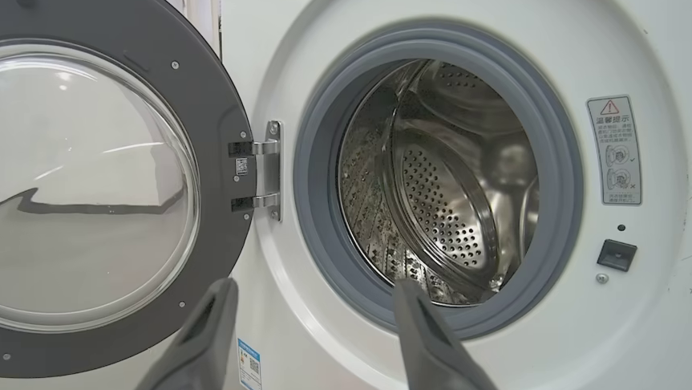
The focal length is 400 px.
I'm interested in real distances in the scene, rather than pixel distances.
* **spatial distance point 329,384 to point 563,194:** 0.386 m.
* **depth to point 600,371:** 0.330 m.
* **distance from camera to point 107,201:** 0.388 m.
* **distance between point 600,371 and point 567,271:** 0.083 m.
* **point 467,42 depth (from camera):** 0.359 m.
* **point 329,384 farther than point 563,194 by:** 0.197 m.
